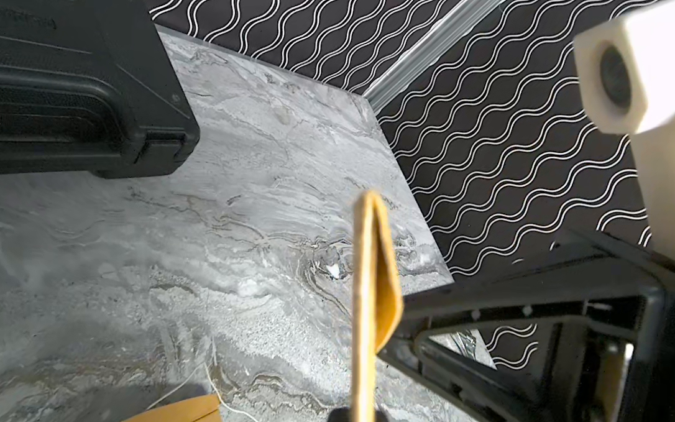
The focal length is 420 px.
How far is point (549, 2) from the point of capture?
2.196 ft

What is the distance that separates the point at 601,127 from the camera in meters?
0.136

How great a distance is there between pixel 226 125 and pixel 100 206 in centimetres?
18.4

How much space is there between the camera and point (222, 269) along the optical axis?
15.49 inches

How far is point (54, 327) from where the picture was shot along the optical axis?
28.4cm

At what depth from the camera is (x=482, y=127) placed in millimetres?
741

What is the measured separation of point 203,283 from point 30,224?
129 mm

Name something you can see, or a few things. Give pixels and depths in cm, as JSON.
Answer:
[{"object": "file bag", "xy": [364, 312], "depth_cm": 8.2}]

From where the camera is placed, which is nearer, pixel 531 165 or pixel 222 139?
pixel 222 139

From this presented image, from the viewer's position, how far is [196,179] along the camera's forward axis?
0.421m

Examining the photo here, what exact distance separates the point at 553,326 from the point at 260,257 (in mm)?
330

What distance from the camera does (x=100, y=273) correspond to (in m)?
0.318

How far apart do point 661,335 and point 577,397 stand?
0.102 ft

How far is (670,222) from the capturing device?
0.138m

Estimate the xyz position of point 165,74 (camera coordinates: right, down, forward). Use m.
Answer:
(-0.146, -0.110, 0.366)

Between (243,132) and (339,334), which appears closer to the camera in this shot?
(339,334)

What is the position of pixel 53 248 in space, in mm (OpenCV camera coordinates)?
(-197, 24, 305)

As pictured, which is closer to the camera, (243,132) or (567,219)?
(243,132)
